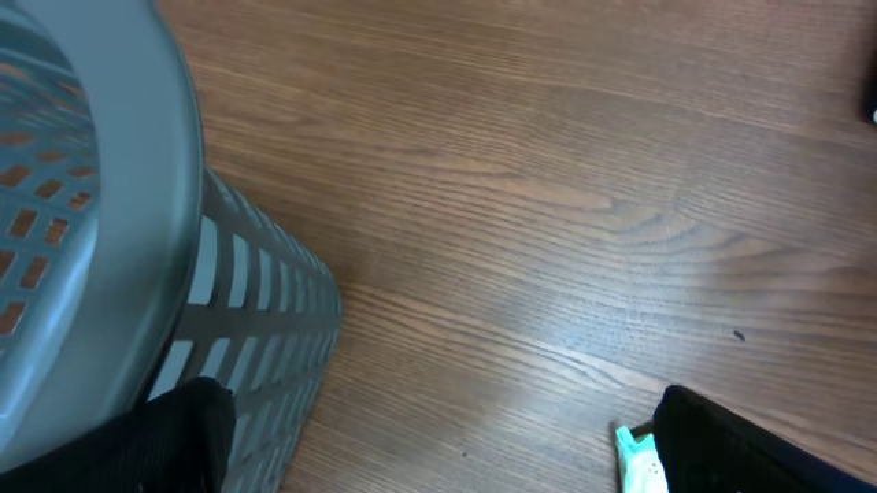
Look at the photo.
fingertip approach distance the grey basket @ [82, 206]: 21.0 centimeters
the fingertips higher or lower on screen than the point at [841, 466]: higher
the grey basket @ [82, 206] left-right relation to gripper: left
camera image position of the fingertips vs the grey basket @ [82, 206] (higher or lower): lower
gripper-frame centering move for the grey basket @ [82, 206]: left: 24.2 centimeters and down: 3.4 centimeters
